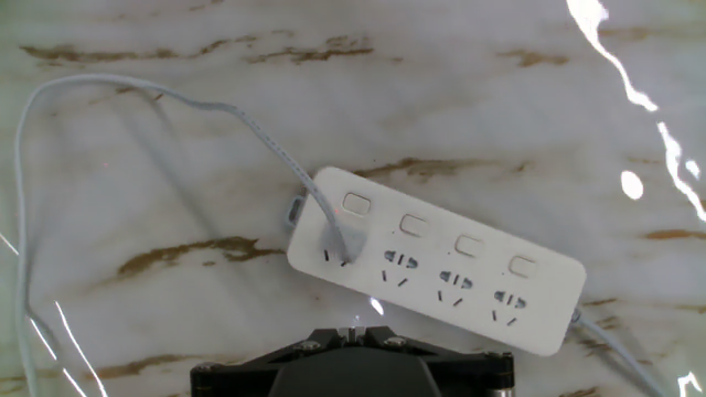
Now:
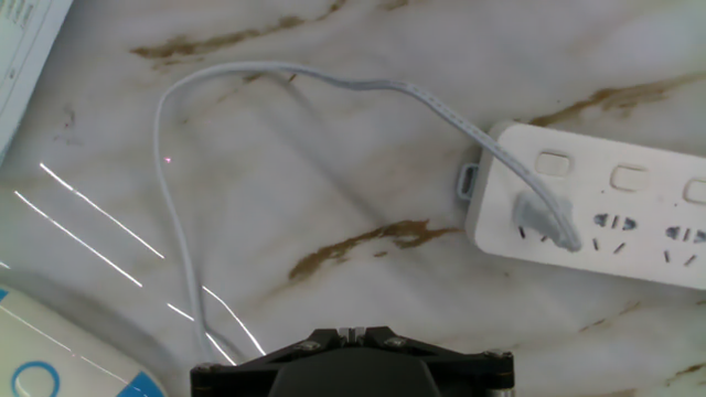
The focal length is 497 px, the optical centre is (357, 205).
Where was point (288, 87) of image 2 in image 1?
[154, 105]
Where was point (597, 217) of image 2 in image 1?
[387, 253]
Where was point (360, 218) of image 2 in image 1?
[195, 229]
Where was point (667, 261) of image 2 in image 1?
[440, 300]
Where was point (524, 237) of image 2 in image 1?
[328, 260]
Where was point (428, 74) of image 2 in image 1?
[274, 119]
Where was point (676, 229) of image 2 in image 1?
[448, 274]
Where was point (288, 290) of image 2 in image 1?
[115, 284]
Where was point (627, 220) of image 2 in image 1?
[410, 259]
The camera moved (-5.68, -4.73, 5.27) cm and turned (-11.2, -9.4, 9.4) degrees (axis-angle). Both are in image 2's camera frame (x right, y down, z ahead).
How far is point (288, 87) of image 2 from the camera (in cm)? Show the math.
Same point in image 1: (154, 105)
Lens distortion: small
Without the rotation = (154, 105) rotated by (11.2, 9.4, -9.4) degrees = (215, 36)
Parallax in x = 215 - 288 = -73 px
Pixels from centre = 215 - 357 = -142 px
Depth = (focal length * move right - pixels from centre * move ahead) / parallax = (497 * (-5.68) - (-142) * 5.27) / (-73) = (-2822.96 - (-748.34)) / (-73) = -2074.62 / (-73) = 28.4 cm
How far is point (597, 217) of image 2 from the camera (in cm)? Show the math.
Same point in image 1: (387, 253)
Lens distortion: small
Without the rotation = (387, 253) rotated by (11.2, 9.4, -9.4) degrees = (470, 143)
Parallax in x = 470 - 597 = -127 px
Pixels from centre = 470 - 357 = 113 px
Depth = (focal length * move right - pixels from centre * move ahead) / parallax = (497 * (-5.68) - 113 * 5.27) / (-127) = (-2822.96 - 595.51) / (-127) = -3418.47 / (-127) = 26.9 cm
